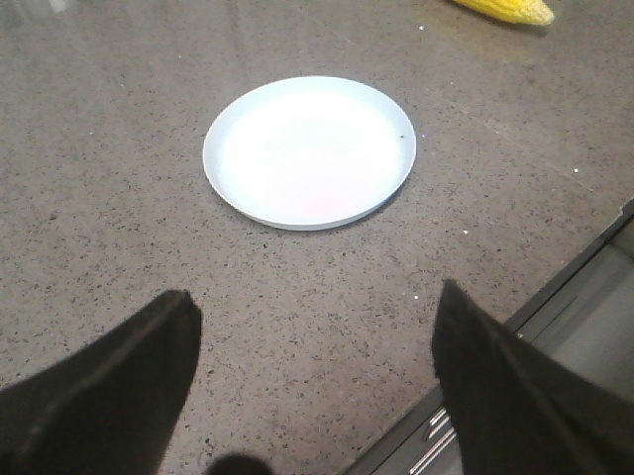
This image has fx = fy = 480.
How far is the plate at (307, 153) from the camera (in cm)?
41.2
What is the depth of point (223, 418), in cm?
30.0
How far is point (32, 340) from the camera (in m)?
0.340
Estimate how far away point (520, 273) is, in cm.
35.1
